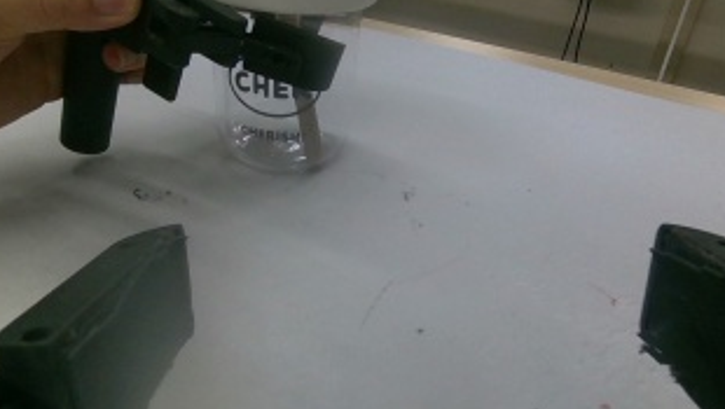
| the jar at (279, 108) compared to the surface at (560, 269), nearer | the surface at (560, 269) |
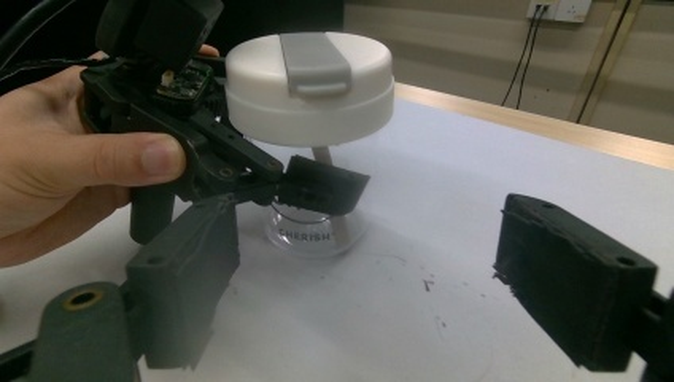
| the surface at (434, 198) compared to the surface at (309, 311), nearer | the surface at (309, 311) |
